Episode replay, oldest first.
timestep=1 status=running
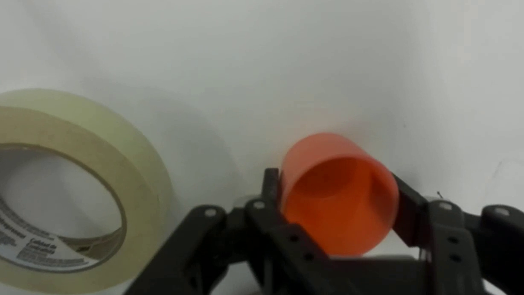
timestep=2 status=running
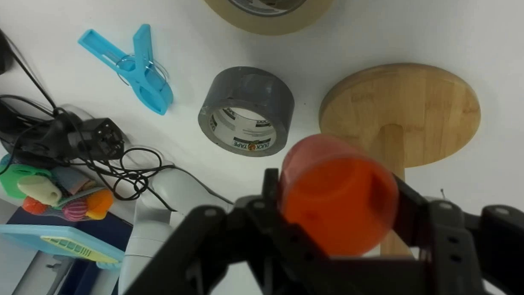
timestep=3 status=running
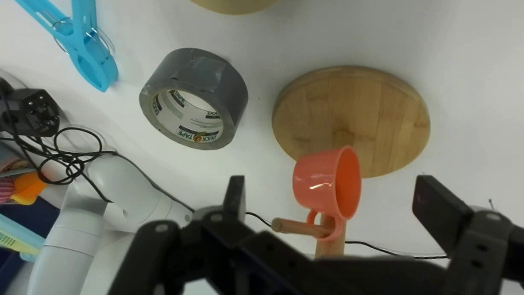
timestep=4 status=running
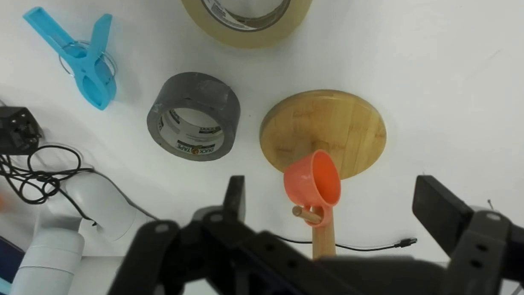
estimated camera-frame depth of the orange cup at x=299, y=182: 30.7 centimetres.
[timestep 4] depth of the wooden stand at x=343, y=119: 36.1 centimetres.
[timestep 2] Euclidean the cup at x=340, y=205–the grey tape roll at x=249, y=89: 17.5 centimetres.
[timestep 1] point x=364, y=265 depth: 9.3 centimetres.
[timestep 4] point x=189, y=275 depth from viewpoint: 11.5 centimetres.
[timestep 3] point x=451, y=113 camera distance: 29.0 centimetres.
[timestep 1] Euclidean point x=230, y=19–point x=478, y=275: 13.3 centimetres.
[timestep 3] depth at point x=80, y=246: 45.4 centimetres.
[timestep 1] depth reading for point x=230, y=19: 14.5 centimetres.
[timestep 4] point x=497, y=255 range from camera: 8.7 centimetres.
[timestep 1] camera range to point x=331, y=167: 17.6 centimetres.
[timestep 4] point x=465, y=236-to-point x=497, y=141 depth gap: 29.6 centimetres.
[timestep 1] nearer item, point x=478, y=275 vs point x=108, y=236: Point x=478, y=275.
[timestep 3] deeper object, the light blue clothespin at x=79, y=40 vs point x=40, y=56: Point x=40, y=56.
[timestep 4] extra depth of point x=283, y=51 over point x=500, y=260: 24.3 centimetres.
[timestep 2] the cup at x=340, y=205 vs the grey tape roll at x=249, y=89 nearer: The cup.
